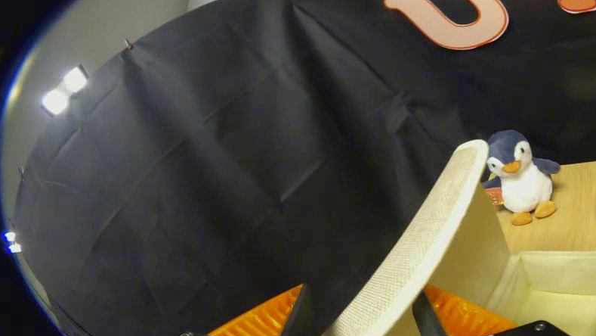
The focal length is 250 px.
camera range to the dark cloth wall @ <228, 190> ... 74.5 cm
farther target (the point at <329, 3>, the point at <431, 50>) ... The point at <329, 3>
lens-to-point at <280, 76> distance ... 82.5 cm
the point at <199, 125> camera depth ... 76.3 cm
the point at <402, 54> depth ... 67.4 cm
